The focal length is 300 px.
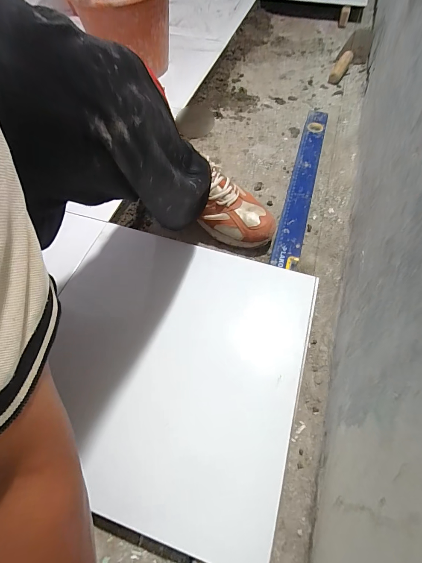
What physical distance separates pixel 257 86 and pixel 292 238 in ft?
2.08

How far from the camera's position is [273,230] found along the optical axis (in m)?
0.55

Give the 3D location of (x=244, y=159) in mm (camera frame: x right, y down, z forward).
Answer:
(81, -294, 728)

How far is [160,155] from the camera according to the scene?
256 mm

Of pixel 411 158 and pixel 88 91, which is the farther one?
pixel 411 158

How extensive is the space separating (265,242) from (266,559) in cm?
44.3

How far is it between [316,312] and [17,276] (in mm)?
457

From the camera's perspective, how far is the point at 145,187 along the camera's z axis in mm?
269

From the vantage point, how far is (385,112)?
0.56m

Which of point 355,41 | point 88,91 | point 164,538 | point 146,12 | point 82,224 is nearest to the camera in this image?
point 88,91

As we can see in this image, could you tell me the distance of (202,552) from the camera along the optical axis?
0.33 m

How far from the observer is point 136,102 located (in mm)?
208

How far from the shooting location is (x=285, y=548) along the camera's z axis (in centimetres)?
35.1

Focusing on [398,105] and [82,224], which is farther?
[82,224]

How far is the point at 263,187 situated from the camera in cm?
67.1

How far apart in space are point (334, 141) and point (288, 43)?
2.045ft

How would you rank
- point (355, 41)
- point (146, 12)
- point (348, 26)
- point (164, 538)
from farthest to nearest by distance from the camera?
point (348, 26)
point (355, 41)
point (146, 12)
point (164, 538)

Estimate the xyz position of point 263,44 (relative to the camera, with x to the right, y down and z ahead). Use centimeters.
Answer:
(19.1, -86.7, 110.1)

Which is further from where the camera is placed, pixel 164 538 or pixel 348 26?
pixel 348 26

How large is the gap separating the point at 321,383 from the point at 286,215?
0.33m

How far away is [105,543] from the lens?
1.197 ft

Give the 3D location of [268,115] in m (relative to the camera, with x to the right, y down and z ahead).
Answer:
(0.161, -0.467, 0.845)

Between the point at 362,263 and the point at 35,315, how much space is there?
0.42m
